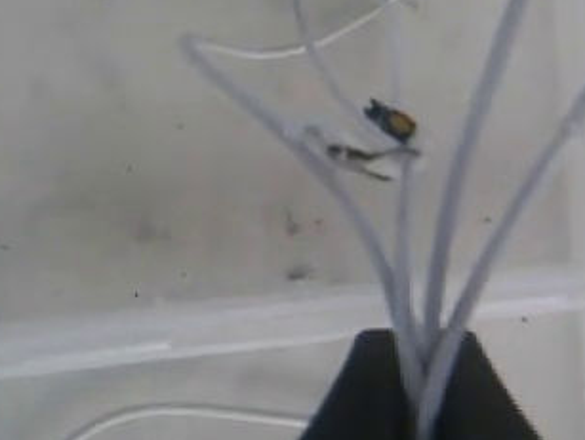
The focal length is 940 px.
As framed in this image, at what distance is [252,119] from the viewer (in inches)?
6.76

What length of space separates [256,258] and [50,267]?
0.114 ft

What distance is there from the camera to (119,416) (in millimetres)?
173

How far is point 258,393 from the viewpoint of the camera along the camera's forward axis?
175 mm

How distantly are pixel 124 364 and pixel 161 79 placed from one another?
50 millimetres

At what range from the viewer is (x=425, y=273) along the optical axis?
6.86 inches

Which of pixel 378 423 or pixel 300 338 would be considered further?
pixel 300 338

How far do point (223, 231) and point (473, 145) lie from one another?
49 mm

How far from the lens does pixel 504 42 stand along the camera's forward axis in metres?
0.17

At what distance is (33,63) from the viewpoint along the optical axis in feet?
0.55

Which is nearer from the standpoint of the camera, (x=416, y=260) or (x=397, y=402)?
(x=397, y=402)

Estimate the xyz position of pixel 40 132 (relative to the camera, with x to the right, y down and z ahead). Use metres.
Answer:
(-0.043, -0.015, 0.169)

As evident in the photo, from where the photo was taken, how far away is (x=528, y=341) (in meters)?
0.18

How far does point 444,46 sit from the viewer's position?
174mm

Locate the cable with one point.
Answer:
[462,155]

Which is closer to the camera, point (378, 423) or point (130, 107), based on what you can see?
point (378, 423)

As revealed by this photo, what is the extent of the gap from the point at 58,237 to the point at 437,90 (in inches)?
2.85

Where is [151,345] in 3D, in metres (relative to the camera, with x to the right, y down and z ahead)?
(-0.024, 0.022, 0.173)
